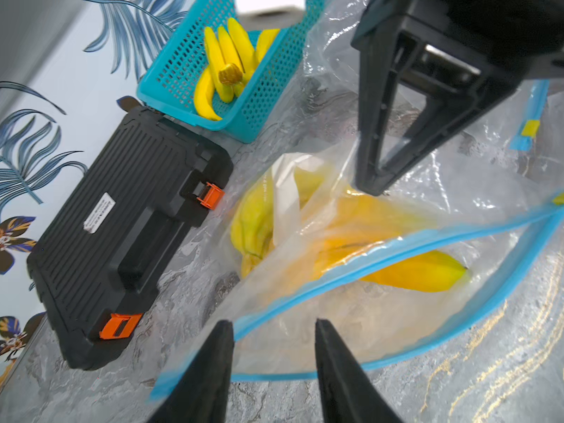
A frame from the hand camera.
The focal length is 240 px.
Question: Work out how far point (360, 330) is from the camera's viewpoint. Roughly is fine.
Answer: 29 centimetres

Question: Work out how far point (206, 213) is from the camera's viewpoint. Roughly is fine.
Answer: 40 centimetres

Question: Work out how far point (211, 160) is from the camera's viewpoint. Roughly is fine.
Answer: 36 centimetres

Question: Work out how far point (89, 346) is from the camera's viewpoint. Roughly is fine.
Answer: 33 centimetres

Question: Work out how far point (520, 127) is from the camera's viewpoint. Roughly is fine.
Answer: 23 centimetres

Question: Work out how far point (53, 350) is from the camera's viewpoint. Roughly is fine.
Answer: 45 centimetres

